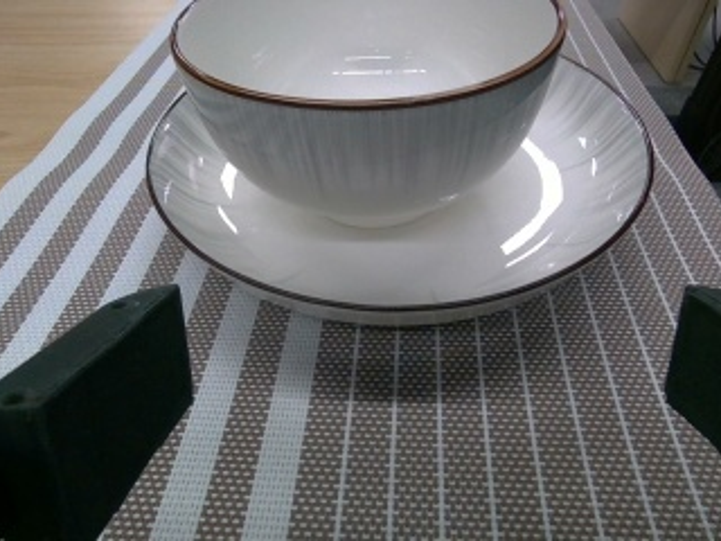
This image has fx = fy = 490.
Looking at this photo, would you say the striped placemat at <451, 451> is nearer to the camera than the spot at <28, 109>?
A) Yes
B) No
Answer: A) Yes
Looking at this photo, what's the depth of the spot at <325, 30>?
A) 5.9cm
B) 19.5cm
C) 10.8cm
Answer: B) 19.5cm
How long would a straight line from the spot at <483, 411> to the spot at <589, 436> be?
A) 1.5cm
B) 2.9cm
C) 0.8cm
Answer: B) 2.9cm
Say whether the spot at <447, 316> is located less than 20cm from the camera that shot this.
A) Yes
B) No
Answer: A) Yes
